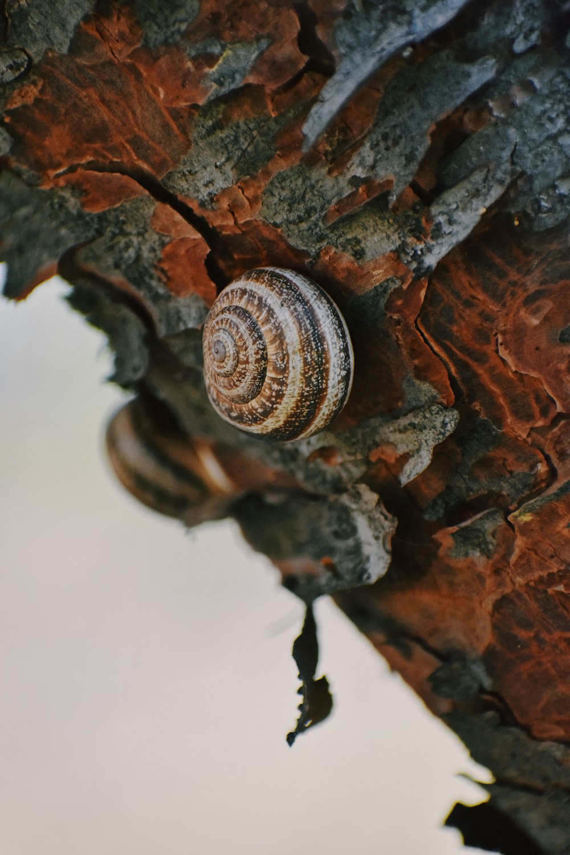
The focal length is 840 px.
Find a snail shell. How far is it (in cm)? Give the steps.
Position in the image: (184, 467)
Edge pixels: (106, 438), (280, 499)
Span in the image = sqrt((280 - 106)^2 + (499 - 438)^2) = 184 px
True span: about 2.0 cm
Distance = focal length * true span / span in the image = 840 * 2.0 / 184 = 9.1 cm
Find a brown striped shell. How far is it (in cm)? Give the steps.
Position in the image: (277, 355)
Edge pixels: (258, 268), (296, 439)
Span in the image = sqrt((296 - 258)^2 + (439 - 268)^2) = 175 px
True span: about 1.4 cm
Distance = focal length * true span / span in the image = 840 * 1.4 / 175 = 6.7 cm
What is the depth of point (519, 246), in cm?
6.5
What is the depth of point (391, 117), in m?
0.064
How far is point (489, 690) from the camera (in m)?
0.078
